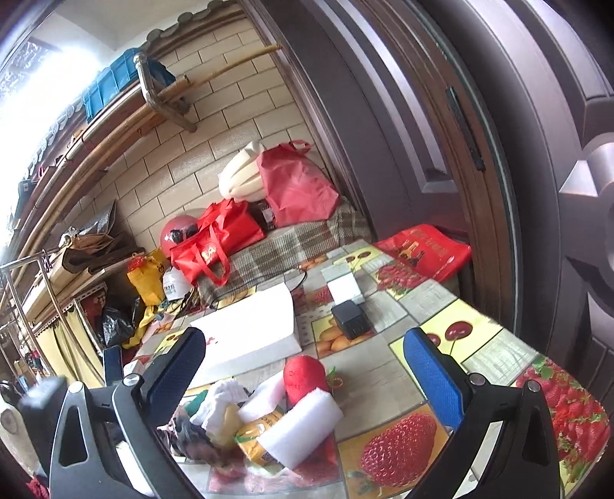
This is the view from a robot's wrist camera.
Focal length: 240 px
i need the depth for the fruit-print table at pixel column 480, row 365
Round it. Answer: about 18 cm
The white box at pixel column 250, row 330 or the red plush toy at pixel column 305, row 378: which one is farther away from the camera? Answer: the white box
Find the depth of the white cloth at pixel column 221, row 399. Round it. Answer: about 23 cm
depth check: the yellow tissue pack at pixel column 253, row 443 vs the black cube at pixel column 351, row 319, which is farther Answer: the black cube
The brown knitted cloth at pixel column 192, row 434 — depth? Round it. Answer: about 20 cm
